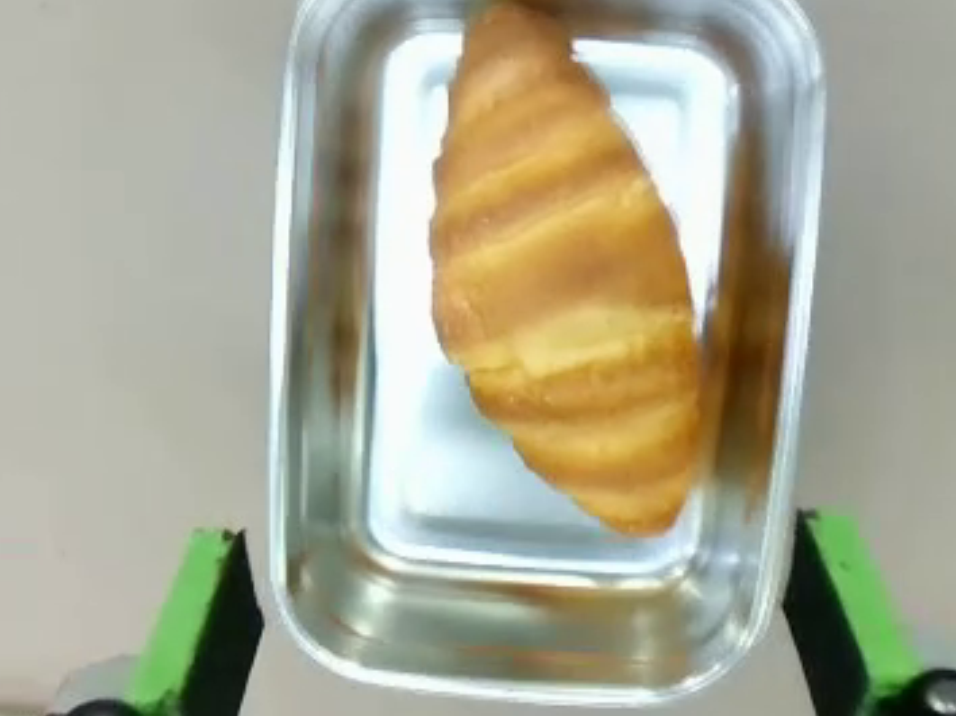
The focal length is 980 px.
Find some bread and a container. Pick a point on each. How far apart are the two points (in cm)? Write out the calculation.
Bread: at (565, 266), depth ≈ 23.3 cm
Container: at (314, 420), depth ≈ 25.2 cm
Offset in the image plane ≈ 7.5 cm
Depth offset = 25.2 - 23.3 = 1.9 cm
Distance = √(offset in the image plane² + depth offset²) = √(7.5² + 1.9²) = 7.7 cm
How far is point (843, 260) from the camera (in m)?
0.27
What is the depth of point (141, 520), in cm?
30.0
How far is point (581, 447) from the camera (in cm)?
24.5
